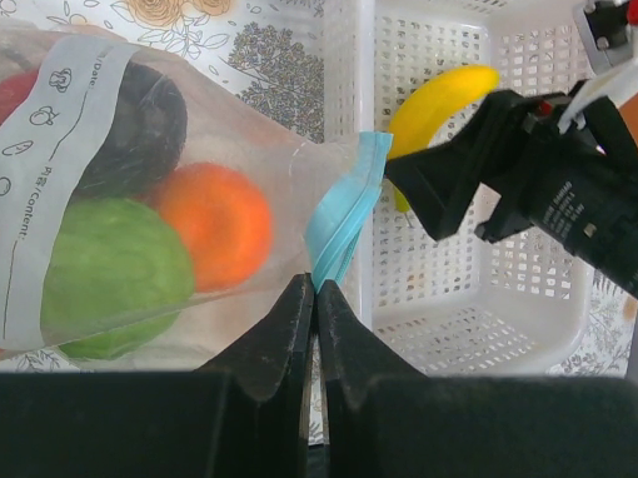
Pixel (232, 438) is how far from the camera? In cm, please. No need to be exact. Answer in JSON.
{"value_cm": 3}
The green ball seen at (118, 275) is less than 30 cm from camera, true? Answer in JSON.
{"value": true}
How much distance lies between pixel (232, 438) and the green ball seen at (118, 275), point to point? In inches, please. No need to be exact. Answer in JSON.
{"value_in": 8}
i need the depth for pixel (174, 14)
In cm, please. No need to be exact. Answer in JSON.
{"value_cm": 33}
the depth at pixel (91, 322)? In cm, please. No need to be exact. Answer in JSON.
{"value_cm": 21}
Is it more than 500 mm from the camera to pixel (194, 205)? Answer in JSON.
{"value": false}
